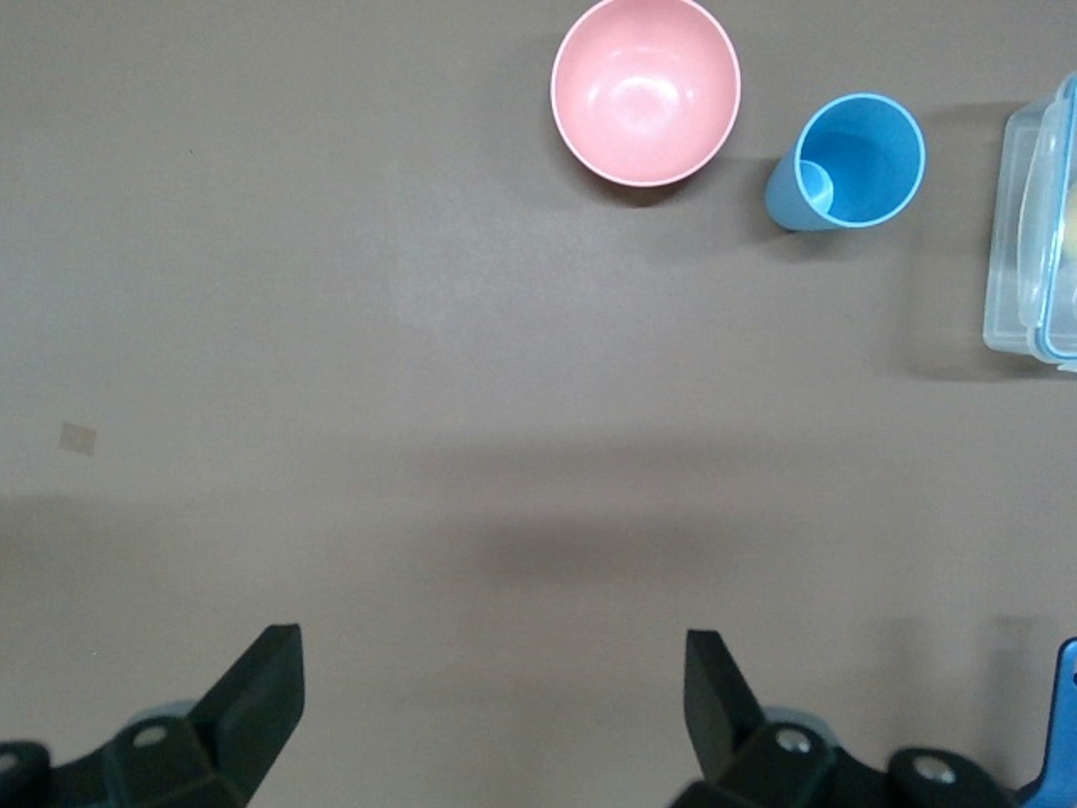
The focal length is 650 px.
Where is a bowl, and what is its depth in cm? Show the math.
Location: (645, 85)
Opposite edges: (551, 93), (739, 93)
Apparent size = 739 - 551 = 188 px
Physical size: about 13.6 cm
Depth = focal length * physical size / apparent size = 650 * 13.6 / 188 = 47.0 cm
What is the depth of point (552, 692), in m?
0.571
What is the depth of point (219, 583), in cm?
56.6
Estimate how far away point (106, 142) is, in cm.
52.8
